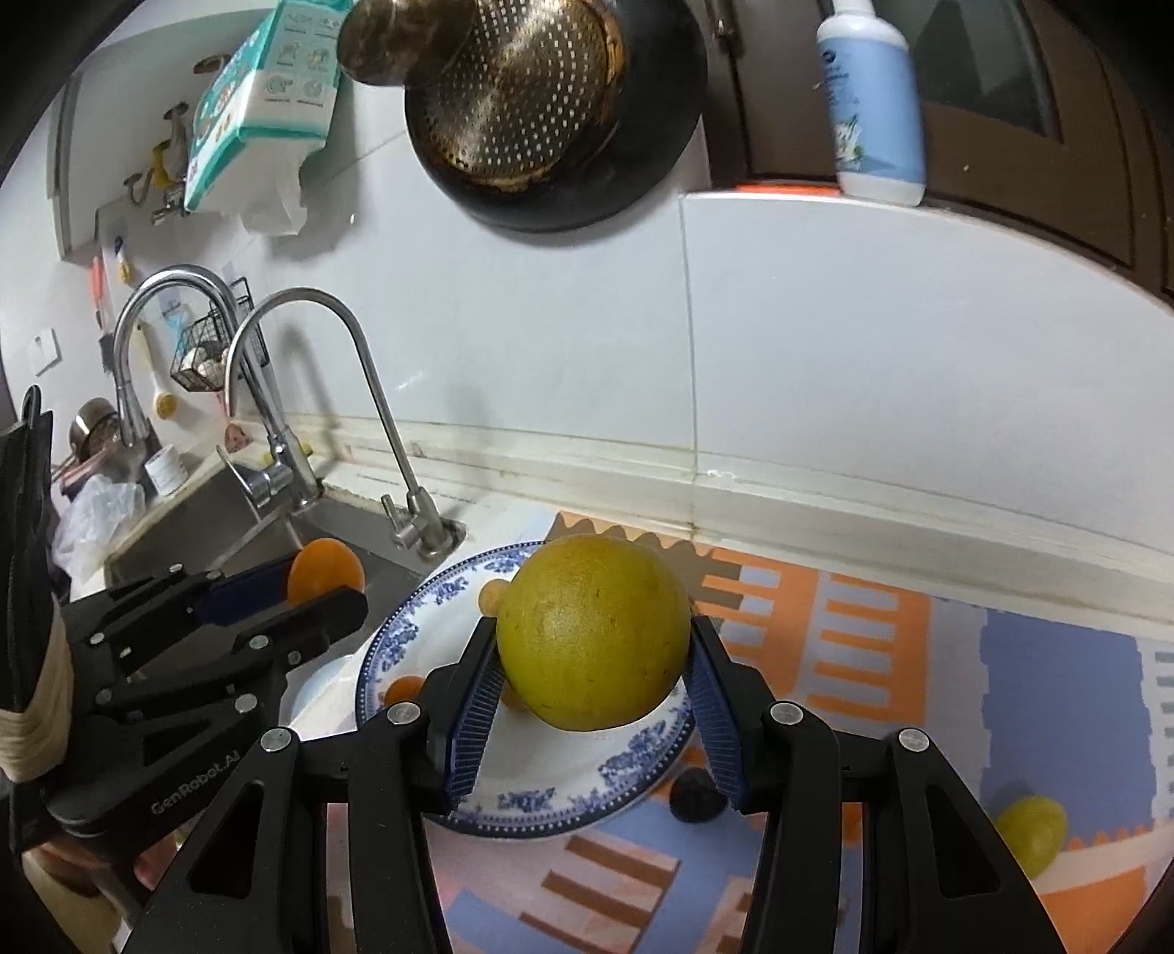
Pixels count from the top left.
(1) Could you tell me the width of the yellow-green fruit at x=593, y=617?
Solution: Approx. 1.7 inches
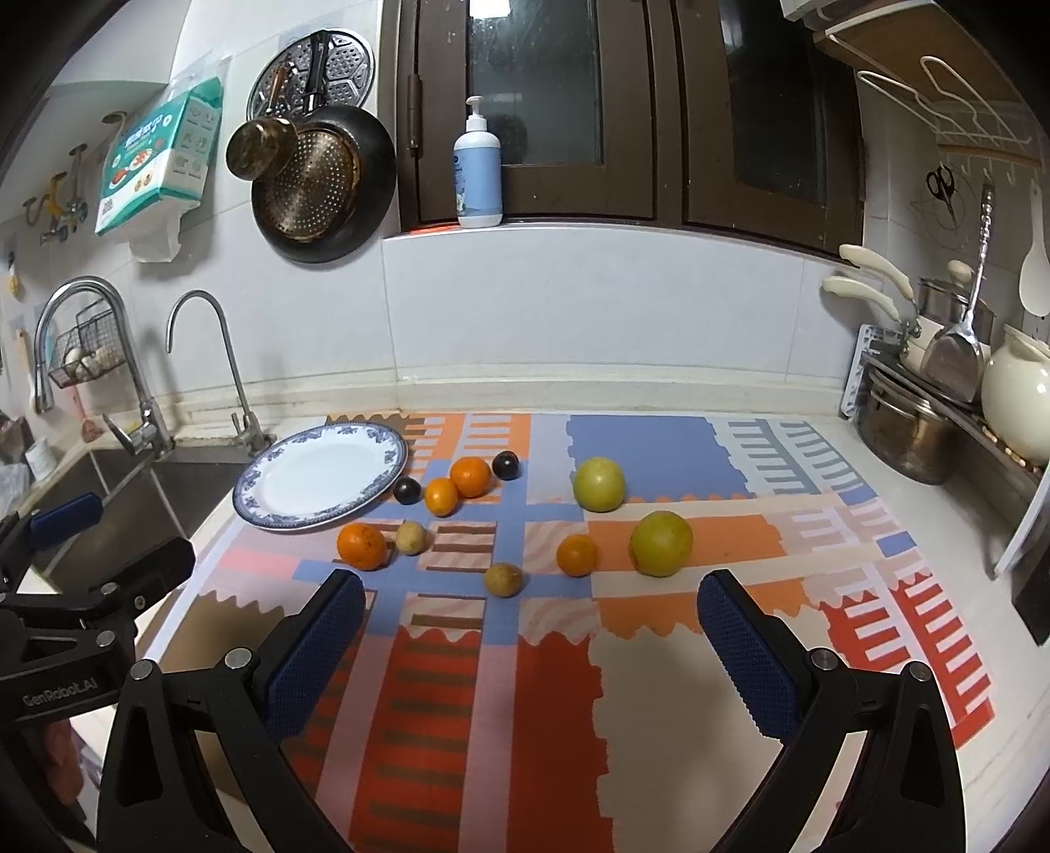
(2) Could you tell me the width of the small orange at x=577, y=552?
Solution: Approx. 1.2 inches
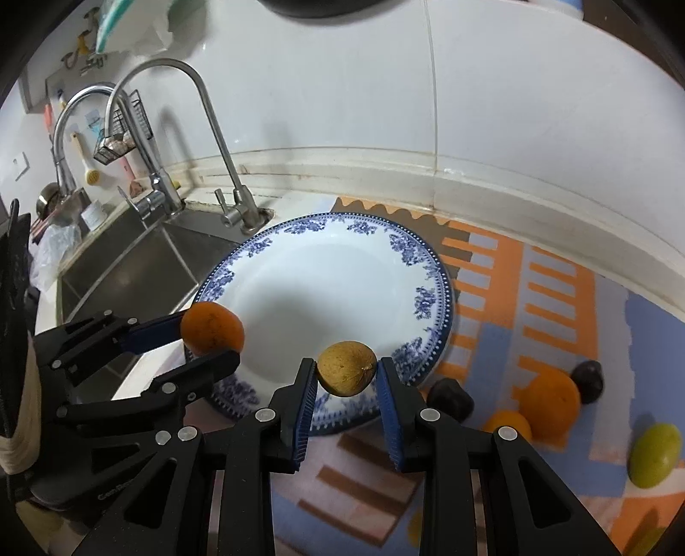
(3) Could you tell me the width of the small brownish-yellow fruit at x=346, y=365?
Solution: Approx. 1.0 inches
